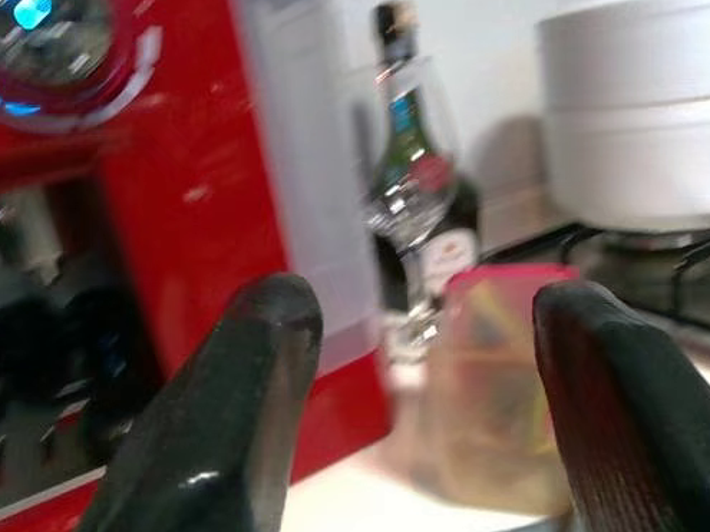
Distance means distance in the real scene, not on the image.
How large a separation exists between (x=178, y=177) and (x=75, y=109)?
4.7cm

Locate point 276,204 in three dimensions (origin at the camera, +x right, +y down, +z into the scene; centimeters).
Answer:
(-3.6, -2.8, 26.9)

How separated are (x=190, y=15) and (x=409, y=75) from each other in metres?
0.244

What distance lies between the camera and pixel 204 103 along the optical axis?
243 millimetres

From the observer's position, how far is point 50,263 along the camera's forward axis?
288 millimetres

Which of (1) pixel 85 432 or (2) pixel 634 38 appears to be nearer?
(1) pixel 85 432

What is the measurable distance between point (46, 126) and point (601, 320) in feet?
0.679

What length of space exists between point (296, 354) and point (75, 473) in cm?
25.4

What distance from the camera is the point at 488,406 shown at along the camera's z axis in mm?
245

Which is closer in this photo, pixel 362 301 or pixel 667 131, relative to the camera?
pixel 362 301

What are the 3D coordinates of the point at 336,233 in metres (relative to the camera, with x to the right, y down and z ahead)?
(-0.009, -0.016, 0.293)

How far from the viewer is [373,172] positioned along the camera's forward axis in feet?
1.533

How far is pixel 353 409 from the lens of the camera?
1.052 ft

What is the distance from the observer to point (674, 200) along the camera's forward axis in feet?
1.329

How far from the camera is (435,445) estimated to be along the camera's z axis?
0.265m

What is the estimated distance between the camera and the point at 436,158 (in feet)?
1.472

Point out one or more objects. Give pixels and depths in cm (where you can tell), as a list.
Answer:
- red coffee machine [88,169]: 23.5 cm
- wine glass [406,175]
